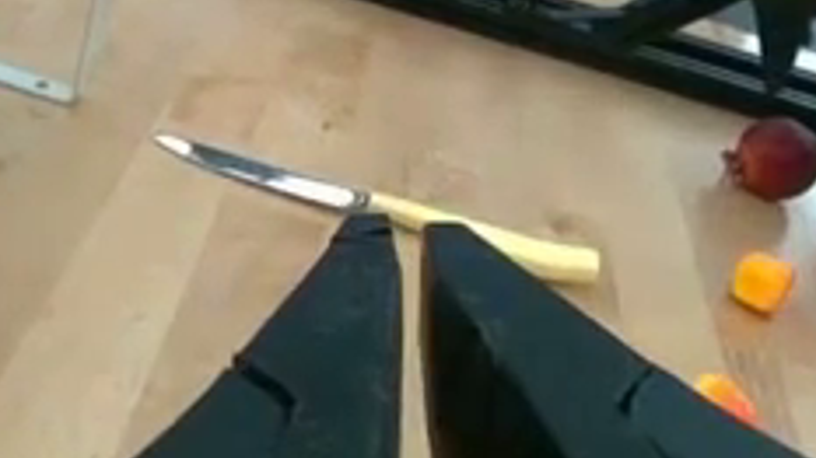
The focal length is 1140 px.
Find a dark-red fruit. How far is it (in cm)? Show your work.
Location: (772, 162)
Edges: (743, 131), (810, 188)
Span in pixels = √((810 − 743)² + (188 − 131)²) = 88 px
True span ≈ 4.8 cm
Distance from the camera = focal length × true span ÷ span in pixels = 1140 × 4.8 ÷ 88 = 62.2 cm
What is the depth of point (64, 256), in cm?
45.2
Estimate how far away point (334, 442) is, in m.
0.064
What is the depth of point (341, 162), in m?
0.573
